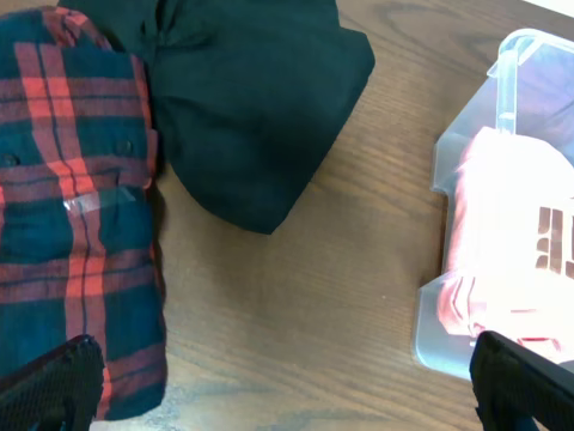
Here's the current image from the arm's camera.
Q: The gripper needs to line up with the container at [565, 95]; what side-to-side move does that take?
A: It comes to 9.5 inches to the right.
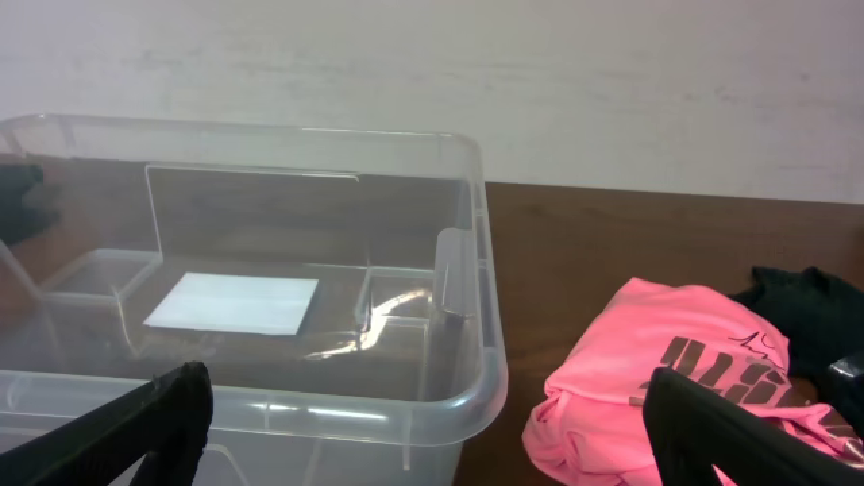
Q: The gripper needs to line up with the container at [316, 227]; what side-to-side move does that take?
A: It comes to 4.0 inches to the left.
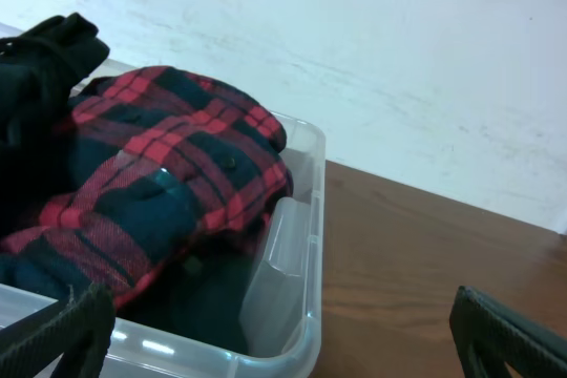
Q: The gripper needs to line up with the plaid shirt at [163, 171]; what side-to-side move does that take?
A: It comes to 2.7 inches to the left.
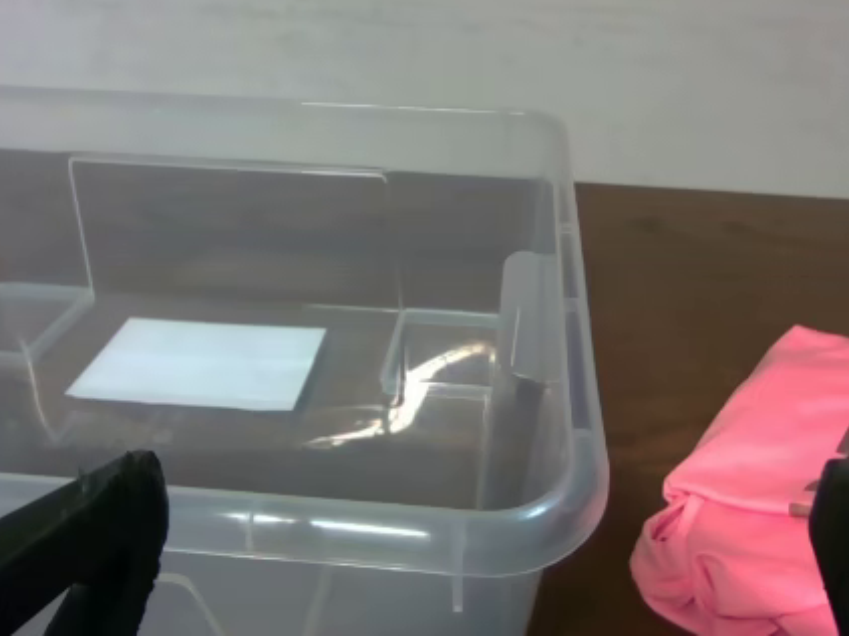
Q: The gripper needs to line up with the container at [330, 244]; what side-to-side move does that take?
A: It comes to 3.8 inches to the left.
